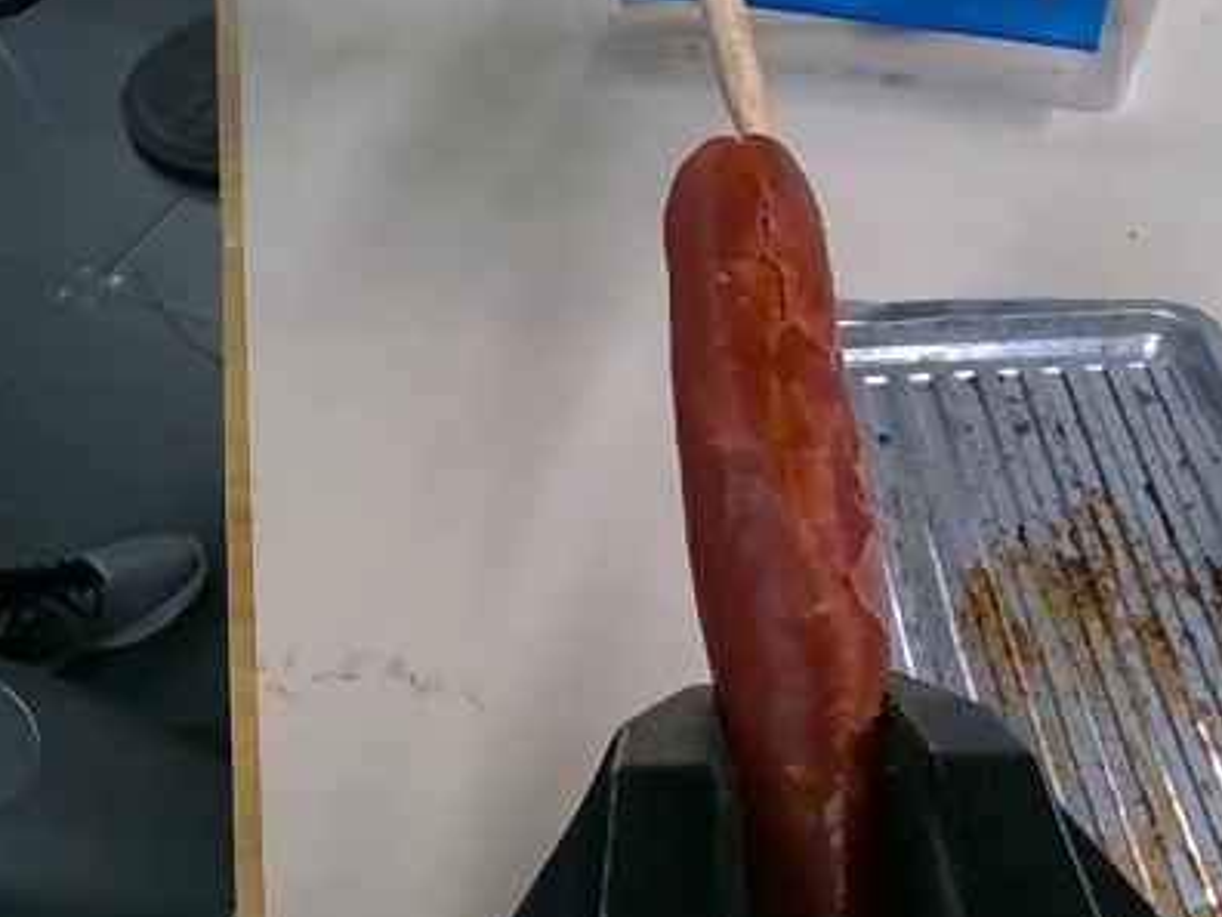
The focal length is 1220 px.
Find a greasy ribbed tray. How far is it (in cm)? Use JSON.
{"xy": [1115, 563], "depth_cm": 28.5}
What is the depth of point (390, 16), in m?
0.399
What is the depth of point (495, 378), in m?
0.314
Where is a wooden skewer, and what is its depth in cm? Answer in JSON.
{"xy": [732, 44], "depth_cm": 13.4}
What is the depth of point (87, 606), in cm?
109.8
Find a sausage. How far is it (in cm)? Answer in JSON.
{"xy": [773, 470], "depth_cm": 9.2}
